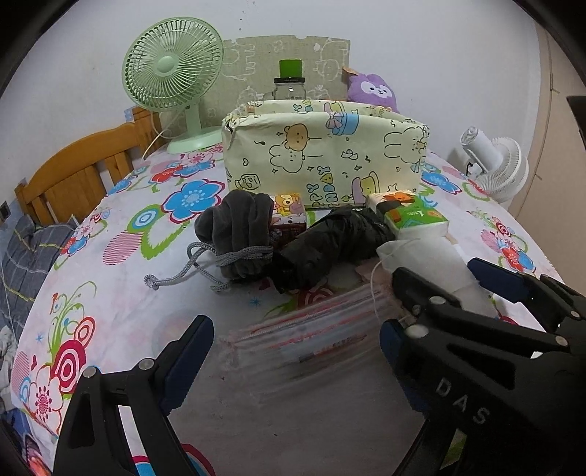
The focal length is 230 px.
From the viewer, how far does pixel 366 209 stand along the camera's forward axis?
7.21 inches

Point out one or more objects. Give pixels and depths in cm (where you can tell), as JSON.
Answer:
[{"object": "black crumpled bag", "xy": [330, 245], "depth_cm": 13.7}, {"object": "glass jar", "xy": [289, 84]}, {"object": "small bear-print tissue pack", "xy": [289, 212], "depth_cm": 18.3}, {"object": "clear zip bag pack", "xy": [311, 336]}, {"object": "grey drawstring pouch", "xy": [238, 234], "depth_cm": 13.7}, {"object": "white folded cloth bag", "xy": [432, 263], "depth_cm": 12.4}]

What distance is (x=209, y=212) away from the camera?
13.5cm

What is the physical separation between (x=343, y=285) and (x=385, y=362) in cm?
6.2

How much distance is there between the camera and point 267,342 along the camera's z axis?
4.93 inches

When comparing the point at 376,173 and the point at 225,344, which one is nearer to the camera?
the point at 225,344

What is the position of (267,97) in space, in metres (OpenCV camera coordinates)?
(-0.078, -0.438, 0.506)

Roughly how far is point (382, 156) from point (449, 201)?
14.5cm

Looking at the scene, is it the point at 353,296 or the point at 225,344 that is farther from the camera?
the point at 353,296

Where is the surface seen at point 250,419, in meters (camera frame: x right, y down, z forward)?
(-0.023, 0.084, 0.092)

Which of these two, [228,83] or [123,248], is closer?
[123,248]

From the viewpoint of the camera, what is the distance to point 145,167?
0.37 meters

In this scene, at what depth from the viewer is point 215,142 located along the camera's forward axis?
437 millimetres

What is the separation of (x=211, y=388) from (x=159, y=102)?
0.48 metres

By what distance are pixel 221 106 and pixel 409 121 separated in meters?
0.53

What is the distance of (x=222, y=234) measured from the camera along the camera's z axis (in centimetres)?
13.6

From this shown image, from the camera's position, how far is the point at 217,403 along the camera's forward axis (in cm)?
9.7

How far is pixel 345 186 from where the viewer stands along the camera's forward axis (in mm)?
204
